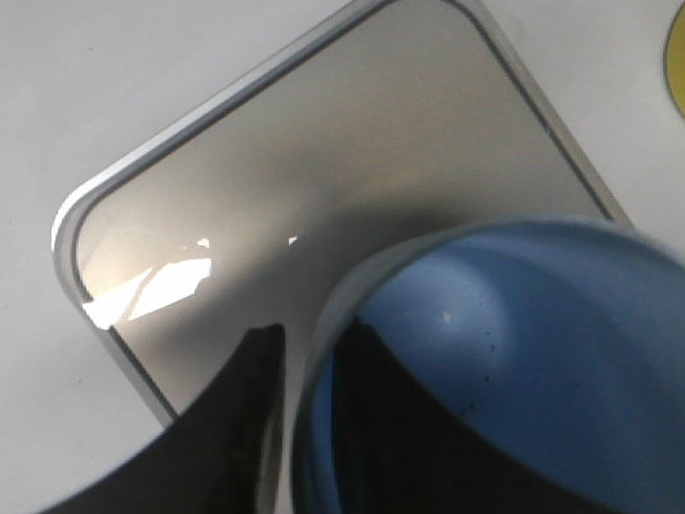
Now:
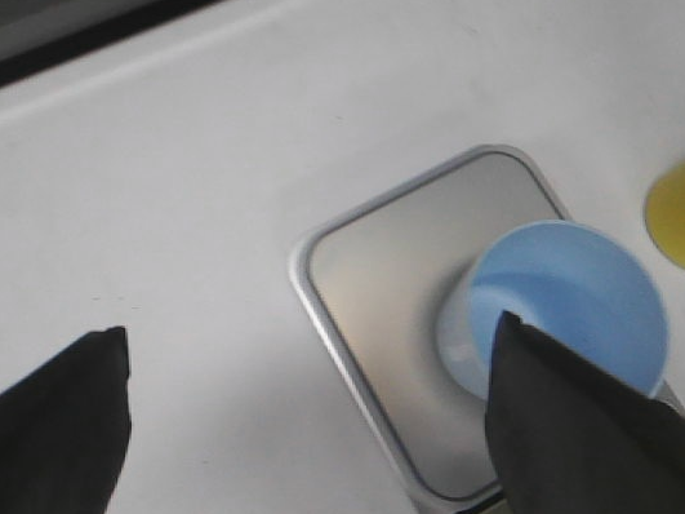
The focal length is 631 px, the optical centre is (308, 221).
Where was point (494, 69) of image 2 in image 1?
out of view
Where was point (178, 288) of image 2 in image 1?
out of view
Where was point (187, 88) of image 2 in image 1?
out of view
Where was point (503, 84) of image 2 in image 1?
out of view
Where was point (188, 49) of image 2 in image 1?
out of view
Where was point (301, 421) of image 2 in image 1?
hidden
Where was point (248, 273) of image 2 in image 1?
[1, 257]
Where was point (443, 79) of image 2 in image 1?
out of view
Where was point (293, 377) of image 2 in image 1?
[106, 418]
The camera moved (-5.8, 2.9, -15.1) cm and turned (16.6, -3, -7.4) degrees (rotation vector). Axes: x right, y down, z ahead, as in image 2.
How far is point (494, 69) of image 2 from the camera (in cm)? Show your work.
In image 1: out of view, so can't triangulate
Depth ~ 39.3 cm
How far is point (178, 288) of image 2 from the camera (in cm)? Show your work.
In image 1: out of view, so can't triangulate
Depth ~ 34.3 cm
